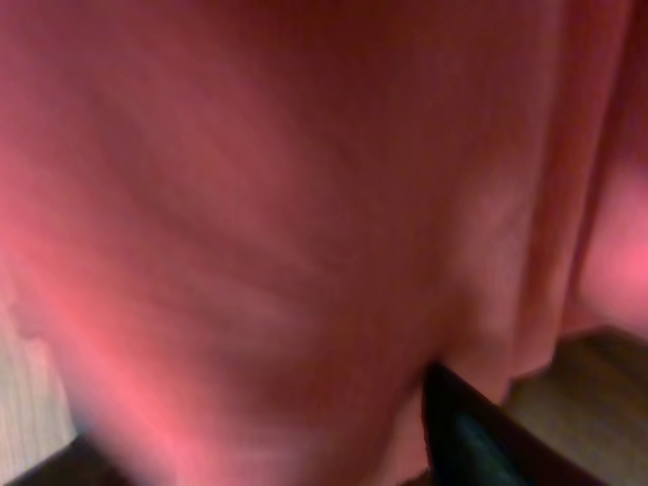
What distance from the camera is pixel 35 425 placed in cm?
31.5

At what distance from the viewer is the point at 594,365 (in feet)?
0.66

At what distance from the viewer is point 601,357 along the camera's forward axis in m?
0.20

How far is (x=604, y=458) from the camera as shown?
0.18m

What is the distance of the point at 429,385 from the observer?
0.09m

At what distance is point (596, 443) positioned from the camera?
0.19 m

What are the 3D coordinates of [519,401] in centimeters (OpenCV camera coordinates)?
(8.9, 7.3, 20.5)

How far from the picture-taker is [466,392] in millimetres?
80

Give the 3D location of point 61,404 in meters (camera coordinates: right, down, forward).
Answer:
(-0.196, 0.121, 0.316)

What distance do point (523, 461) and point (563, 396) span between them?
16.7 cm

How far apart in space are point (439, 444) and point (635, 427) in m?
0.15

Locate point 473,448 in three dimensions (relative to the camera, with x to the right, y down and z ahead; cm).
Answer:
(2.4, 3.3, 7.1)

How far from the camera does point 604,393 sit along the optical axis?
19.5cm

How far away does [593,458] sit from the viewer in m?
0.18
